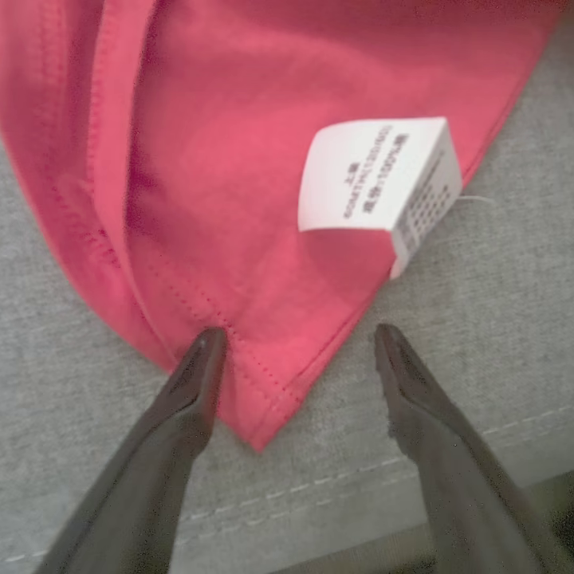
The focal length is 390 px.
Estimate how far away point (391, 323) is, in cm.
10.5
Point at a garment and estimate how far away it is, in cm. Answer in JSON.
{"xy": [165, 100], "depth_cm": 9.2}
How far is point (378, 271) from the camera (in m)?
0.096
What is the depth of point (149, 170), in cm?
9.3
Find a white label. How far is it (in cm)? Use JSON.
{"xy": [381, 176], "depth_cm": 7.6}
